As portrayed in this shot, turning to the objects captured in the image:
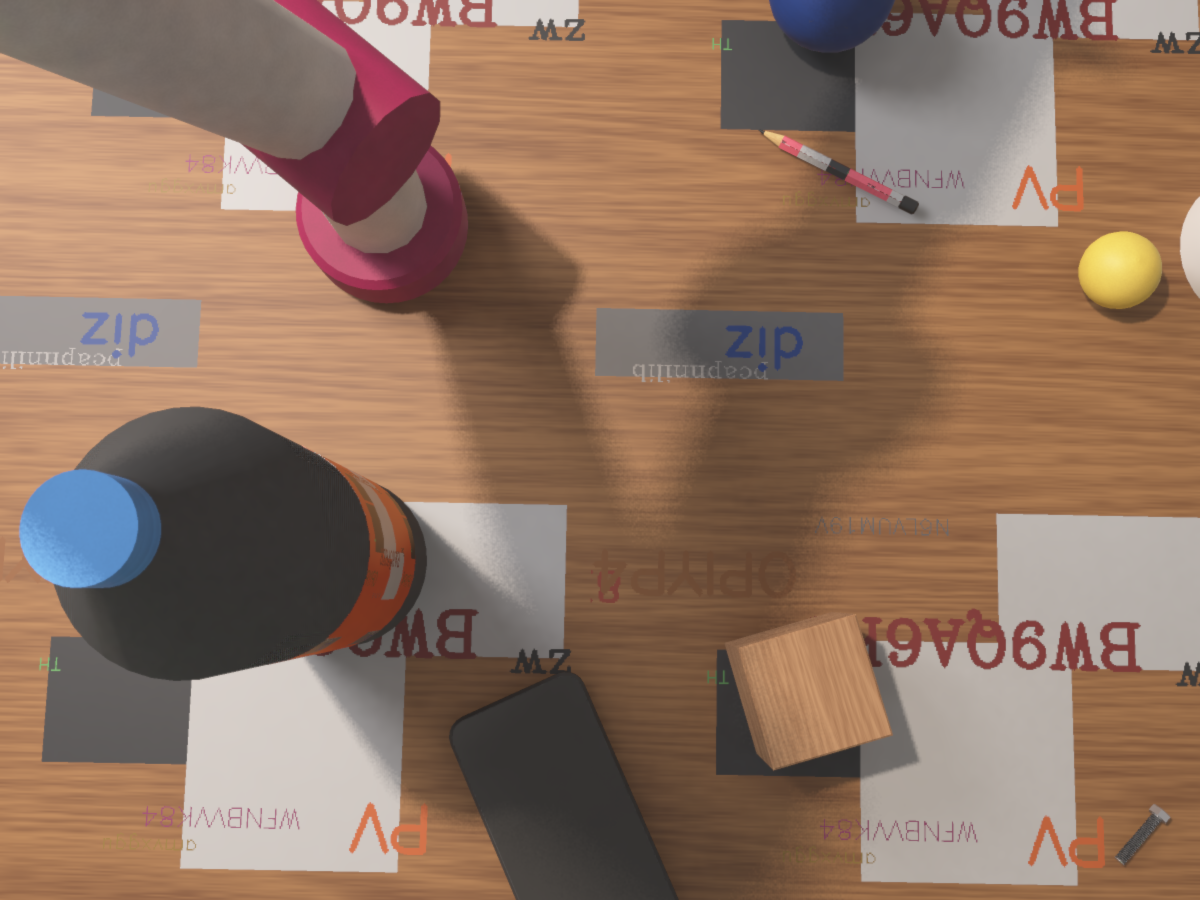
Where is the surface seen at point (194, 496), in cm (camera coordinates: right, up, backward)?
(-11.5, -1.3, -33.0)

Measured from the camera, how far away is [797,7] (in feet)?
1.936

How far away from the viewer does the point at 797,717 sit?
53.8 centimetres

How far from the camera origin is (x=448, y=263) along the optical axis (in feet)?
1.982

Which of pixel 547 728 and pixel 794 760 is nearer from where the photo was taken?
pixel 794 760

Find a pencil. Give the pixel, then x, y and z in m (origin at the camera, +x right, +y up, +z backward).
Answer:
[843,172], at (0.131, 0.149, -0.623)

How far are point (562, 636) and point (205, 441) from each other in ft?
0.929

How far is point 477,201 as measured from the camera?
0.627 m

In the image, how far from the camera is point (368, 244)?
0.573 meters

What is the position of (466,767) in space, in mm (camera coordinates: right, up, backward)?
(-67, -159, -583)

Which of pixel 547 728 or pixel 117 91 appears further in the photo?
pixel 547 728

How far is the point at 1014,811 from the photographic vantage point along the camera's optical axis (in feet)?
1.934

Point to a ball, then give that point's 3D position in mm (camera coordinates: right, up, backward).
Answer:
(1120, 270), at (263, 91, -586)

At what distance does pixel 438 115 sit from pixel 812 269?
0.235m

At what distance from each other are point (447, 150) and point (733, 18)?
174mm

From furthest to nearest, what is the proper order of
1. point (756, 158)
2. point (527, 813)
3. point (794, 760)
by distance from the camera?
1. point (756, 158)
2. point (527, 813)
3. point (794, 760)

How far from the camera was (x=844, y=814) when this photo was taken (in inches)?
23.18

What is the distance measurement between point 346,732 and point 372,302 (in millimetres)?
225

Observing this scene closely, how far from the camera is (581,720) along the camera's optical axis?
58.6 cm
